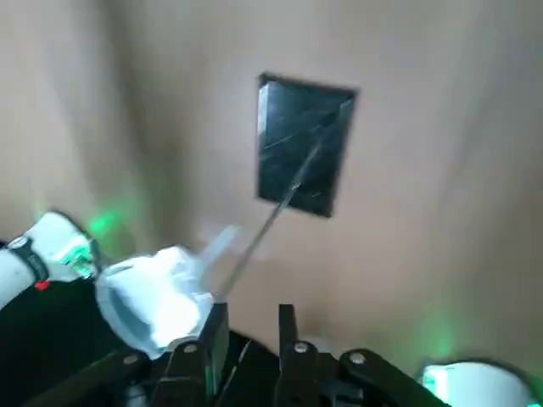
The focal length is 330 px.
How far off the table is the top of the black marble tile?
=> 1.8 cm
